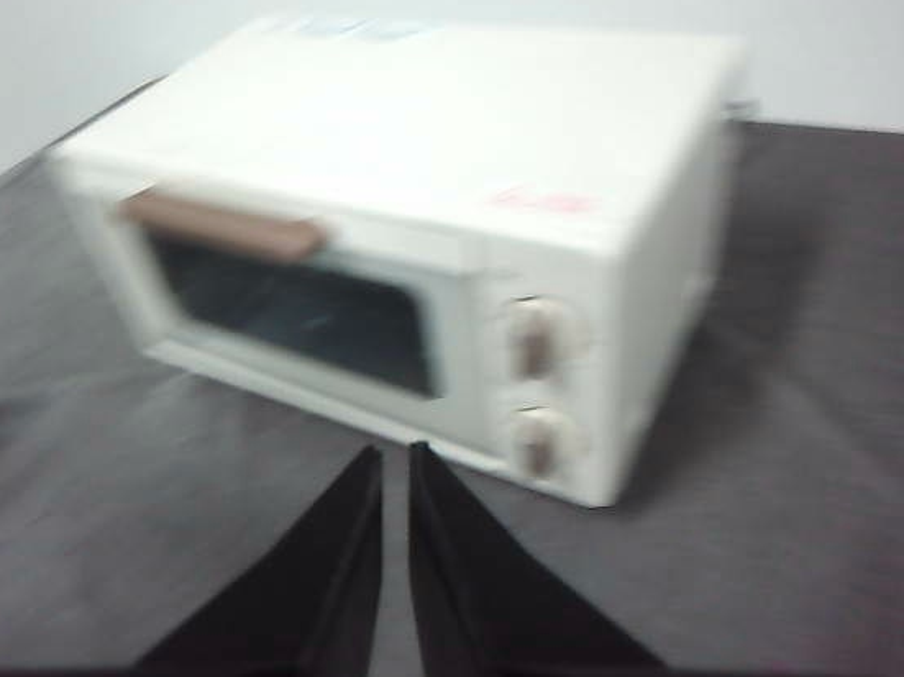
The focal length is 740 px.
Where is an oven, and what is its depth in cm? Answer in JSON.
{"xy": [412, 245], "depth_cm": 34.8}
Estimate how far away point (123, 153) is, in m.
0.435
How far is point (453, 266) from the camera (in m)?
0.343
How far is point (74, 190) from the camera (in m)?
0.474
